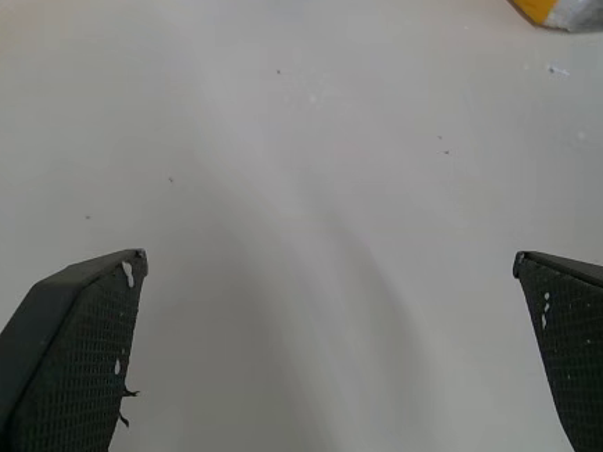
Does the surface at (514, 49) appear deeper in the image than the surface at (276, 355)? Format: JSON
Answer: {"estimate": true}
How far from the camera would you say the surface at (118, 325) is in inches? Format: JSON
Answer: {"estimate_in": 3.4}
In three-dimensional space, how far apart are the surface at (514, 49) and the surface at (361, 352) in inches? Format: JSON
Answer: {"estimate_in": 6.8}
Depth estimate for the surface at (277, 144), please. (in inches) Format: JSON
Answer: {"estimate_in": 8.2}
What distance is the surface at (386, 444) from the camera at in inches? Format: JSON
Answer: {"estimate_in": 6.6}
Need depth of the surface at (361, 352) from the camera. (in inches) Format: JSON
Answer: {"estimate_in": 7.0}
